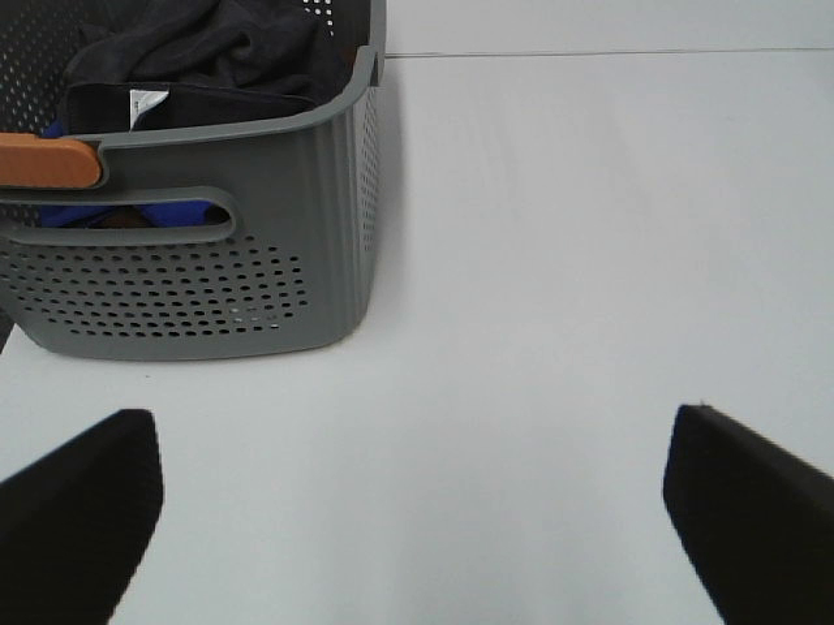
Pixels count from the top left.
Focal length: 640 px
How far away along the pointing direction is the dark towel at (x=215, y=52) from the gripper fingertips?
Options: 1.400 meters | 0.414 meters | 0.761 meters
Answer:
0.414 meters
to point at the dark towel at (x=215, y=52) how must the gripper move in left right and up down
Options: 0.143 meters to the left and 0.062 meters down | 0.143 meters to the left and 0.062 meters up | 0.143 meters to the right and 0.062 meters up | 0.143 meters to the right and 0.062 meters down
Answer:
0.143 meters to the left and 0.062 meters up
What left-right shift would put the TCP in line with the orange handle at (x=47, y=162)?
Options: 0.160 meters to the right | 0.160 meters to the left
Answer:
0.160 meters to the left
I need the approach-axis distance from the fingertips to the orange handle at (x=47, y=162).
Options: 0.116 meters | 0.189 meters
Answer:
0.189 meters
The grey perforated basket at (x=261, y=266) is on the left or the right of the end effector?
Options: left | right
Answer:
left
How far forward must the end effector still travel before its fingertips draw level with the grey perforated basket at (x=261, y=266)?
Options: 0.244 meters | 0.124 meters
Answer:
0.244 meters
